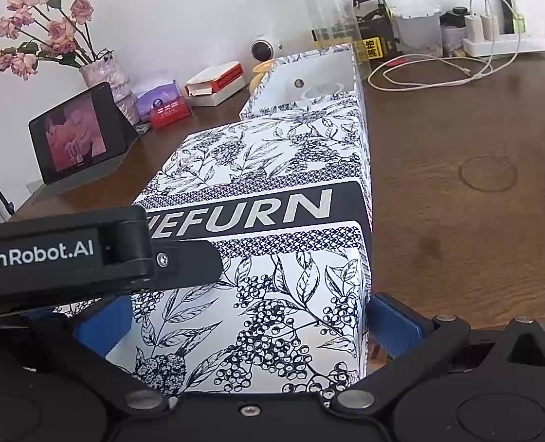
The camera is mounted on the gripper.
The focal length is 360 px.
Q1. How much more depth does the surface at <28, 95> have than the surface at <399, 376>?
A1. It's 1.043 m farther away.

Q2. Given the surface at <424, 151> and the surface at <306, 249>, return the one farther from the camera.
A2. It would be the surface at <424, 151>.

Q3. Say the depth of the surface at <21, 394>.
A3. Roughly 0.050 m from the viewpoint.

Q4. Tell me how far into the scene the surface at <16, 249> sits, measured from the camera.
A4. I'd say 0.061 m.

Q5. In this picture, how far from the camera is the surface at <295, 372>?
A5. Somewhere near 0.125 m.

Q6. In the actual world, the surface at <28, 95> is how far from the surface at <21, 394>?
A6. Around 1.455 m, point to point.

